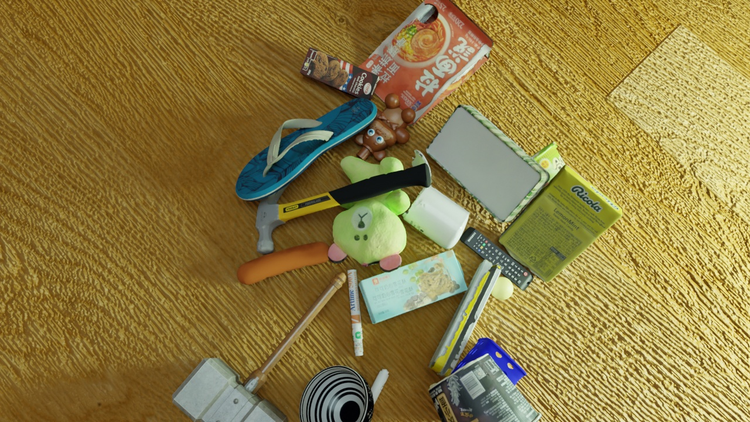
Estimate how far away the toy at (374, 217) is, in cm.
92.6
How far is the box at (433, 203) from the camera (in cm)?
95.3
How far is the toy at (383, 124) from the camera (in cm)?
98.8
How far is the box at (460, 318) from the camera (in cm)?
90.9
